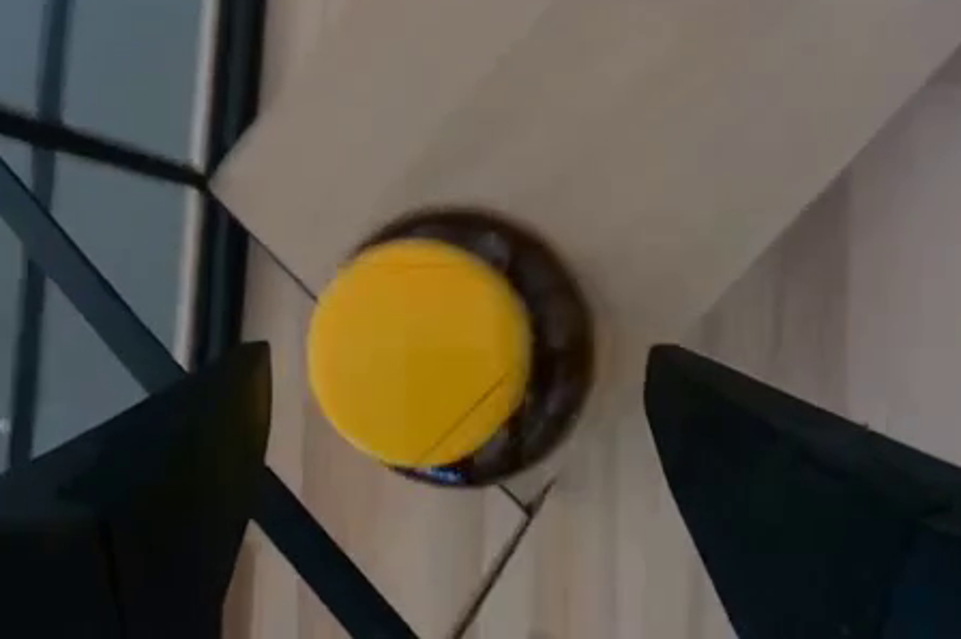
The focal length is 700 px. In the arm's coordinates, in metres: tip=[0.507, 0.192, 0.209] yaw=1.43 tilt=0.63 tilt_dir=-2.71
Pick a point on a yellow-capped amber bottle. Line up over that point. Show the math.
Yellow-capped amber bottle: pixel (438, 348)
Going straight down, the gripper lands at: (515, 379)
Gap right in the image ≈ -0.015 m
Gap up in the image ≈ 0.006 m
Image right, in the arm's axes = (cos(yaw), sin(yaw)) = (cos(1.43), sin(1.43)) = (0.140, 0.990)
Image up, in the arm's axes = (-sin(yaw), cos(yaw)) = (-0.990, 0.140)
Move = gap right × image right + gap up × image up = -0.015 × (0.140, 0.990) + 0.006 × (-0.990, 0.140) = (-0.008, -0.014) m
Target = tip + move = (0.507, 0.192) + (-0.008, -0.014) = (0.499, 0.178) m
Distance to move = √((-0.008)² + (-0.014)²) = 0.016 m
Lined up before the move (within 0.02 m)? 0.016 < 0.02, so yes
